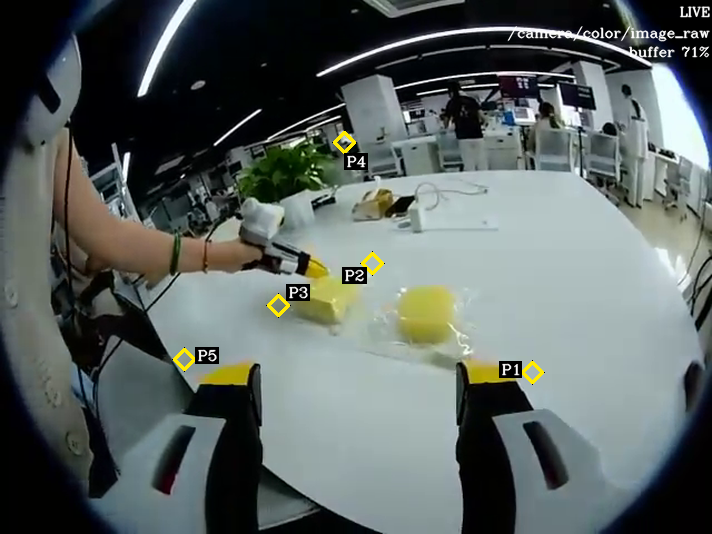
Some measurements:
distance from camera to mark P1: 0.19 m
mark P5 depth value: 0.38 m
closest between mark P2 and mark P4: mark P2
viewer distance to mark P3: 0.47 m
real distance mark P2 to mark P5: 0.48 m
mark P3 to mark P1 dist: 0.46 m
